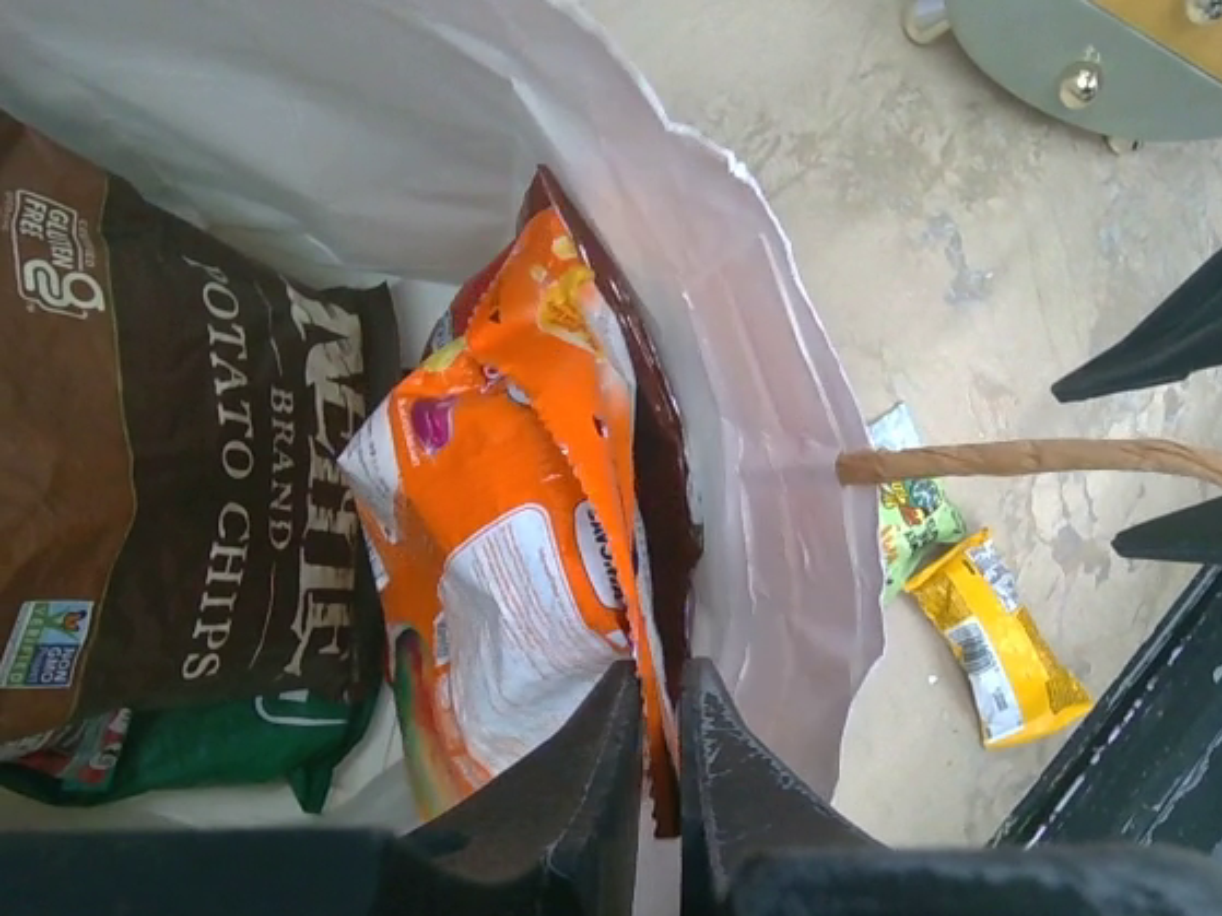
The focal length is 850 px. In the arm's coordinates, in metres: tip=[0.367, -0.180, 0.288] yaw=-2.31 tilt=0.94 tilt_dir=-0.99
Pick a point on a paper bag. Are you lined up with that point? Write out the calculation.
Paper bag: pixel (322, 184)
Where the gripper would land, going straight down: (507, 619)
Offset right in the picture: about -0.072 m
Offset up in the picture: about 0.140 m
Picture right, in the arm's axes = (cos(yaw), sin(yaw)) = (cos(-2.31), sin(-2.31)) = (-0.674, -0.739)
Picture up, in the arm's axes = (-sin(yaw), cos(yaw)) = (0.739, -0.674)
Move = offset right * picture right + offset up * picture up = -0.072 * (-0.674, -0.739) + 0.140 * (0.739, -0.674) = (0.152, -0.041) m
Target = tip + move = (0.367, -0.180) + (0.152, -0.041) = (0.519, -0.221) m
Distance to move = sqrt(0.152^2 + (-0.041)^2) = 0.157 m
Lined up (within 0.02 m)? 0.157 >= 0.02, so no
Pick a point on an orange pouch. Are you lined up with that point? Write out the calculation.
Orange pouch: pixel (488, 471)
Where the gripper would land, going straight down: (507, 619)
Offset right in the picture: about -0.030 m
Offset up in the picture: about 0.035 m
Picture right, in the arm's axes = (cos(yaw), sin(yaw)) = (cos(-2.31), sin(-2.31)) = (-0.674, -0.739)
Picture up, in the arm's axes = (-sin(yaw), cos(yaw)) = (0.739, -0.674)
Move = offset right * picture right + offset up * picture up = -0.030 * (-0.674, -0.739) + 0.035 * (0.739, -0.674) = (0.046, -0.001) m
Target = tip + move = (0.367, -0.180) + (0.046, -0.001) = (0.413, -0.181) m
Distance to move = sqrt(0.046^2 + (-0.001)^2) = 0.046 m
Lined up (within 0.02 m)? 0.046 >= 0.02, so no
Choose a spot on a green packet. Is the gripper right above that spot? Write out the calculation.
Green packet: pixel (921, 519)
Where the gripper would land, going straight down: (507, 619)
Offset right in the picture: about 0.219 m
Offset up in the picture: about 0.052 m
Picture right, in the arm's axes = (cos(yaw), sin(yaw)) = (cos(-2.31), sin(-2.31)) = (-0.674, -0.739)
Picture up, in the arm's axes = (-sin(yaw), cos(yaw)) = (0.739, -0.674)
Move = offset right * picture right + offset up * picture up = 0.219 * (-0.674, -0.739) + 0.052 * (0.739, -0.674) = (-0.109, -0.197) m
Target = tip + move = (0.367, -0.180) + (-0.109, -0.197) = (0.258, -0.377) m
Distance to move = sqrt((-0.109)^2 + (-0.197)^2) = 0.225 m
Lined up (within 0.02 m)? 0.225 >= 0.02, so no
